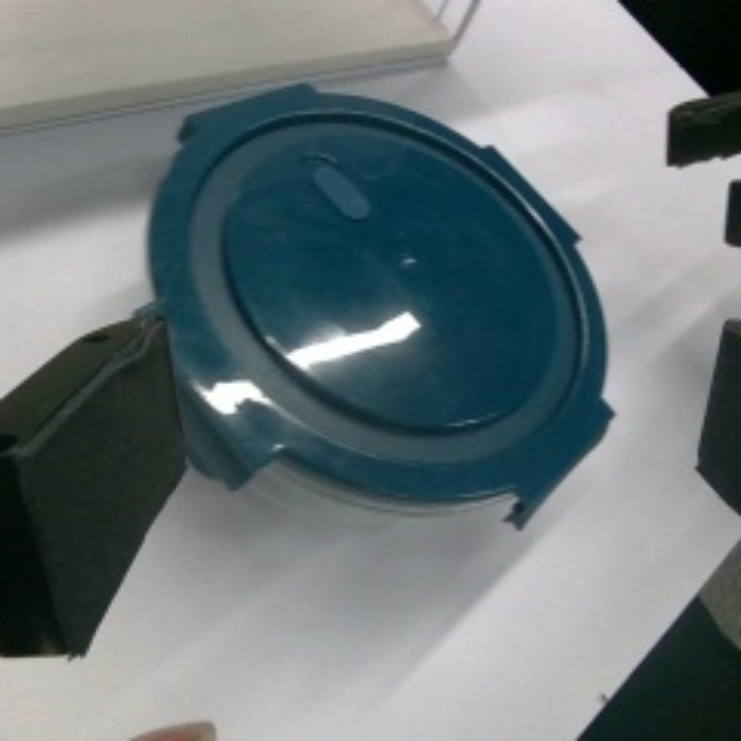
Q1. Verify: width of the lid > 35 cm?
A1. no

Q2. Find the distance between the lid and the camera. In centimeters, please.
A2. 19.4 cm

